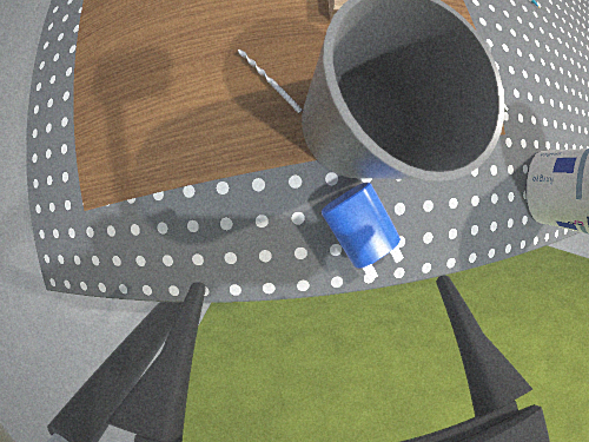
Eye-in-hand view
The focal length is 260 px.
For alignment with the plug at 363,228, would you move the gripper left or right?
right
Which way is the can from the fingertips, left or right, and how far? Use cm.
20.8 centimetres right
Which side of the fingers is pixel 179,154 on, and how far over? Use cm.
9.3 centimetres left
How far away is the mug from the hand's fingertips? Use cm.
13.2 centimetres
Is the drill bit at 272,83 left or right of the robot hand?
left
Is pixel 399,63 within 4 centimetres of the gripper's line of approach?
no
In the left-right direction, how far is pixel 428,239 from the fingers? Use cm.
9.1 centimetres right
